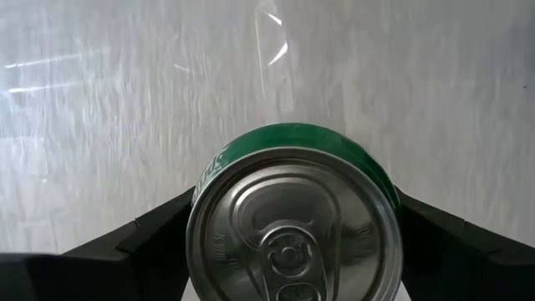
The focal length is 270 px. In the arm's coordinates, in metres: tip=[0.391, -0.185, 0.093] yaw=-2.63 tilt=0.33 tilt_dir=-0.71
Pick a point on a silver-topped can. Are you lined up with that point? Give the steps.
Silver-topped can: at (294, 237)
Spot straight below the gripper: (294, 200)
Gap right in the image ≈ 0.001 m
Gap up in the image ≈ -0.003 m
Image right, in the arm's axes = (cos(yaw), sin(yaw)) = (cos(-2.63), sin(-2.63)) = (-0.872, -0.490)
Image up, in the arm's axes = (-sin(yaw), cos(yaw)) = (0.490, -0.872)
Move = gap right × image right + gap up × image up = 0.001 × (-0.872, -0.490) + (-0.003) × (0.490, -0.872) = (-0.002, 0.002) m
New position = tip + move = (0.391, -0.185) + (-0.002, 0.002) = (0.389, -0.183) m
Length of the move = √((-0.002)² + 0.002²) = 0.003 m
Lined up (within 0.02 m)? 0.003 < 0.02, so yes
